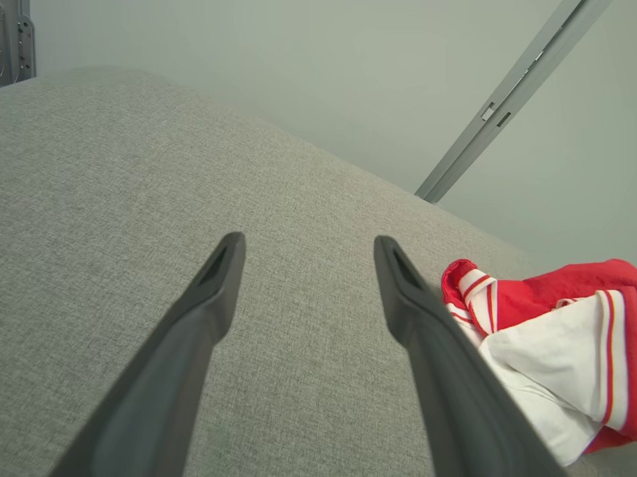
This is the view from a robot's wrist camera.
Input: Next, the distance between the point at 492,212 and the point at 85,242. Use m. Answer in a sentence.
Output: As the crow flies, the point at 492,212 to the point at 85,242 is 0.871 m.
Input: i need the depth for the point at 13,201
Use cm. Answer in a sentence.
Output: Measured from the camera, the point at 13,201 is 18.7 cm away.
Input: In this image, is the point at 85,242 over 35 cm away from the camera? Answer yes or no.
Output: no
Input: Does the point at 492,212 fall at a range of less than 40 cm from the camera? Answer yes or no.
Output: no
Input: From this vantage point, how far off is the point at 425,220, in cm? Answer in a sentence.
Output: Looking through the camera, the point at 425,220 is about 41.5 cm away.
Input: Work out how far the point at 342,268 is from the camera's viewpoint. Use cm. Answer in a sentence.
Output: The range from the camera to the point at 342,268 is 27.6 cm.
